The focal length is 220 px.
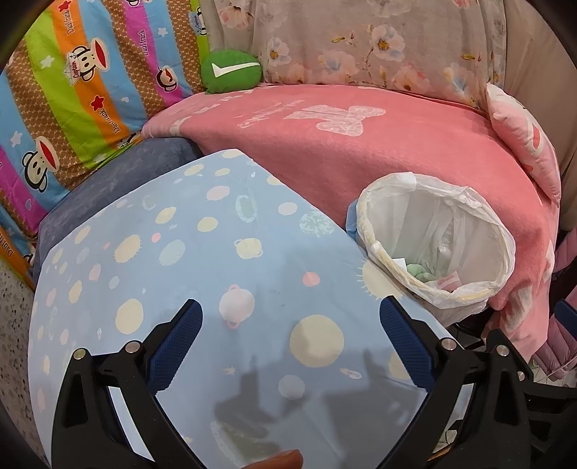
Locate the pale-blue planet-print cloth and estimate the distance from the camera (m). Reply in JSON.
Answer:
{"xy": [173, 260], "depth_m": 0.280}

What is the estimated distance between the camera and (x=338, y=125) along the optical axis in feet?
1.489

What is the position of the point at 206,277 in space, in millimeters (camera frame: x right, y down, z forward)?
(-102, 53, 257)

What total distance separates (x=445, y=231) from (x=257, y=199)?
35.4 centimetres

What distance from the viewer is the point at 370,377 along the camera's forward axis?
16.1cm

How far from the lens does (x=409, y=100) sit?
2.073 ft

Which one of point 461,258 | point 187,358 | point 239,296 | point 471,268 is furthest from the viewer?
point 461,258

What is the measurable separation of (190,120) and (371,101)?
640mm

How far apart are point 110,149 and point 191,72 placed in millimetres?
604

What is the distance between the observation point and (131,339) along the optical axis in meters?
0.198

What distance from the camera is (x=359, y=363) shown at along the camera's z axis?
17.2 cm

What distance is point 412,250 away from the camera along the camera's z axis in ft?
1.385

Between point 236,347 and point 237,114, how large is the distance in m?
0.660

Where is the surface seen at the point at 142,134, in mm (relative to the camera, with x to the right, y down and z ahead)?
(-729, -497, 842)

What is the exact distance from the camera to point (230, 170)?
44.1cm

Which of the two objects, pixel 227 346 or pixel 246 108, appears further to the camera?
pixel 246 108

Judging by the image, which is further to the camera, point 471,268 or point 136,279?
point 471,268

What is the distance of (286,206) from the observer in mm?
334
